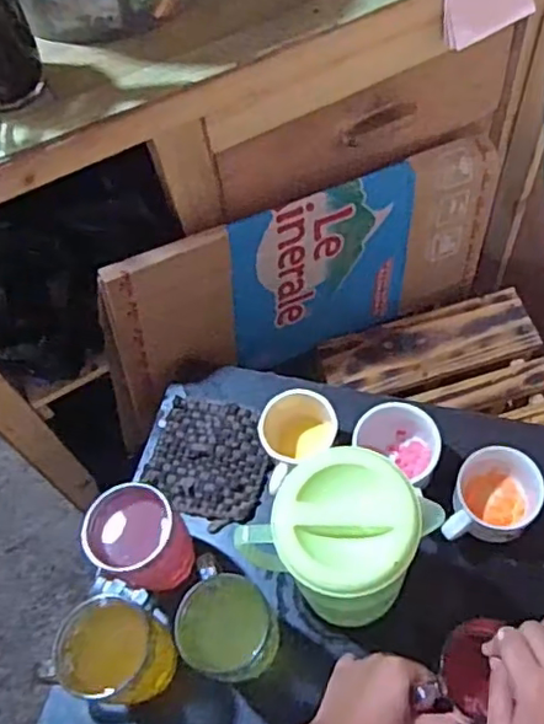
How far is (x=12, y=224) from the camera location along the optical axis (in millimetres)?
719

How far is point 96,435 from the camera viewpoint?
1.147 metres

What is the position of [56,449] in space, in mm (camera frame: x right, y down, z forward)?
(-273, 109, 931)

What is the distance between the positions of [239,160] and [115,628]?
46.5cm

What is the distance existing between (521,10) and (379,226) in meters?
0.288

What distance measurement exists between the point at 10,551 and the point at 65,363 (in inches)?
33.00

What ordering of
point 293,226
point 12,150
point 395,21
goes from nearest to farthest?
point 12,150
point 395,21
point 293,226

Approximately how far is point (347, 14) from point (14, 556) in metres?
1.282

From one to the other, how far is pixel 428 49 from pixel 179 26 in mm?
266

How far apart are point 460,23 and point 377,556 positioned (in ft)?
1.763

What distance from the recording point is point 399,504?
0.513m

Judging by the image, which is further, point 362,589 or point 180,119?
point 180,119

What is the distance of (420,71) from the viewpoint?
759mm

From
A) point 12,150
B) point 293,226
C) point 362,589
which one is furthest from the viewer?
point 293,226

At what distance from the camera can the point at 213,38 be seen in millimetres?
671

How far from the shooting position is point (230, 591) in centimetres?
58.9

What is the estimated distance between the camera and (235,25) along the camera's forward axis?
674 mm

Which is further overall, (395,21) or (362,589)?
(395,21)

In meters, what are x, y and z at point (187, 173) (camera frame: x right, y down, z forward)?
(-0.083, -0.195, 0.708)

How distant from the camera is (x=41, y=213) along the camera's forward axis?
729 mm

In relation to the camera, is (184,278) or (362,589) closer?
(362,589)

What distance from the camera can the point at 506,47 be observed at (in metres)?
0.805

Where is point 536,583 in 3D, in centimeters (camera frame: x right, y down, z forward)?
(25.7, 21.3, 65.2)
